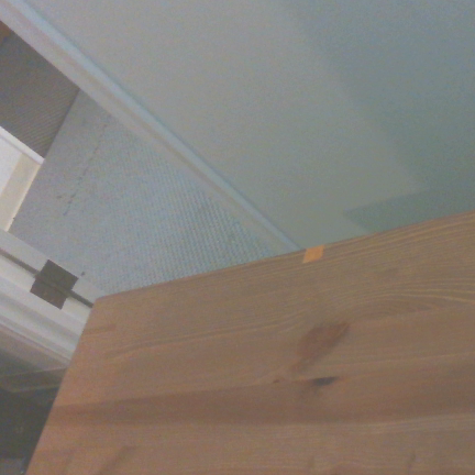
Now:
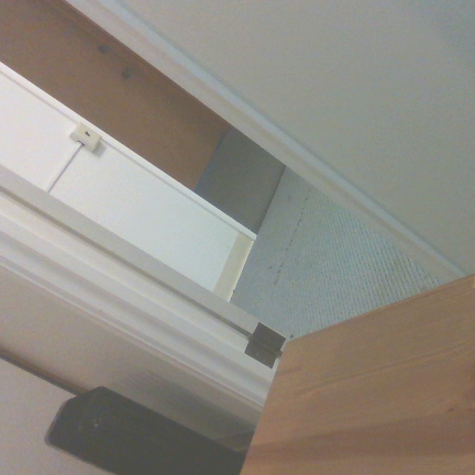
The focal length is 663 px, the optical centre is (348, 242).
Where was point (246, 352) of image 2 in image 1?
[32, 291]
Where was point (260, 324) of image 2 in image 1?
[49, 262]
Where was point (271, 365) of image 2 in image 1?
[59, 305]
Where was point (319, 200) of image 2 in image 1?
[121, 129]
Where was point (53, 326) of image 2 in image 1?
out of view
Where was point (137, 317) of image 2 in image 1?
out of view
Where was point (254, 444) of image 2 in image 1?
[58, 405]
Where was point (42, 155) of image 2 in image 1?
out of view
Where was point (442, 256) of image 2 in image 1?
[260, 214]
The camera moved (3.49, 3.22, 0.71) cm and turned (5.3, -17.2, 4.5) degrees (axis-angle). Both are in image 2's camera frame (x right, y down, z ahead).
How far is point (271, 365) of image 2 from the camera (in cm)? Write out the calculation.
Match in image 1: (59, 305)
Lens distortion: small
With the camera's turn undone = (59, 305) rotated by (-5.3, 17.2, -4.5) degrees = (279, 374)
Disparity in y = 374 − 365 = 9 px, too small to triangulate
Depth by eye ≈ 210.4 cm
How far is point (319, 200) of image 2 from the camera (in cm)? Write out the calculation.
Match in image 1: (121, 129)
Lens distortion: small
With the camera's turn undone = (121, 129) rotated by (-5.3, 17.2, -4.5) degrees = (324, 205)
Disparity in x = 324 − 319 = 5 px, too small to triangulate
Depth by eye ≈ 349.8 cm
